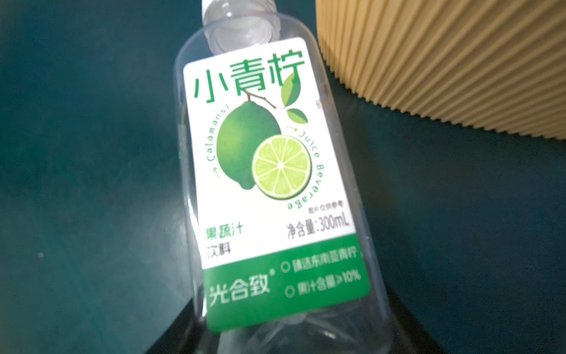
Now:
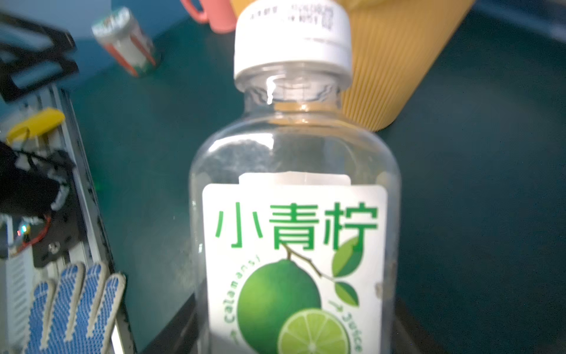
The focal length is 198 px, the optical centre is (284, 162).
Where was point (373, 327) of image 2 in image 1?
moved
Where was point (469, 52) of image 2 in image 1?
out of view
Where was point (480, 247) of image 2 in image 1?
out of view
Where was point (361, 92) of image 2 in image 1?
out of view
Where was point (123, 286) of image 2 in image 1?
out of view
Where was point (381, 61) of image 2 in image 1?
out of view
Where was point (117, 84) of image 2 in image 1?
out of view
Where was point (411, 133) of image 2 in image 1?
out of view
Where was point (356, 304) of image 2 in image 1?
moved
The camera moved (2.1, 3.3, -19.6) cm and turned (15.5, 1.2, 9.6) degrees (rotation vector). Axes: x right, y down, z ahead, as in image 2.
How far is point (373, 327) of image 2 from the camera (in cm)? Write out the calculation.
Same point in image 1: it moved, so can't triangulate
Estimated depth ≈ 5.1 cm
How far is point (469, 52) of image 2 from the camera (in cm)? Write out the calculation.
Same point in image 1: out of view, so can't triangulate
Estimated depth ≈ 33.4 cm
